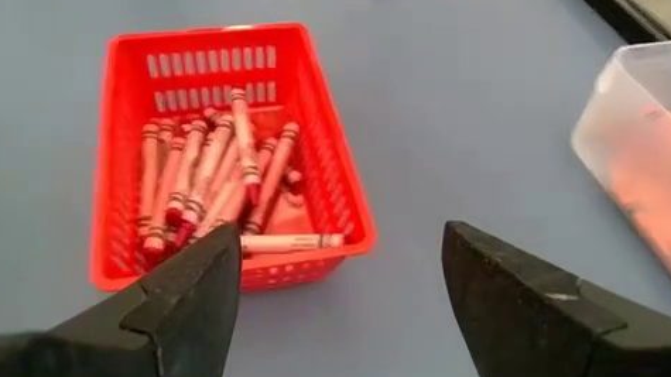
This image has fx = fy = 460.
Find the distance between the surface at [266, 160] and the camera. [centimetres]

Around 25.3 centimetres

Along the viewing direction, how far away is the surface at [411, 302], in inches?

Around 9.4 inches

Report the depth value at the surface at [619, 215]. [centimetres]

Around 28.9 centimetres

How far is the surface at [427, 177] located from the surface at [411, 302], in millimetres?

Around 83 millimetres

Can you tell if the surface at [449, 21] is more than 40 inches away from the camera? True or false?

False

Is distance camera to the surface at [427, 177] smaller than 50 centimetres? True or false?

True

